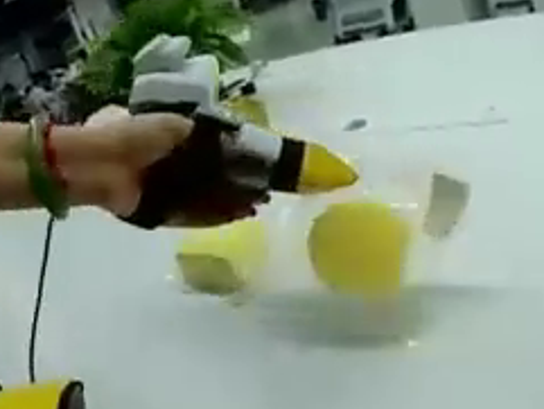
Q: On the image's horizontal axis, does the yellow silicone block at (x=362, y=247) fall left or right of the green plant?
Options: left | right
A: right
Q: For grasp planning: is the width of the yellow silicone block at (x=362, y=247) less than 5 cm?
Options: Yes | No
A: No
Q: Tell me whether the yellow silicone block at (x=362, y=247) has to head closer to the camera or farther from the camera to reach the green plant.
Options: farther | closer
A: farther
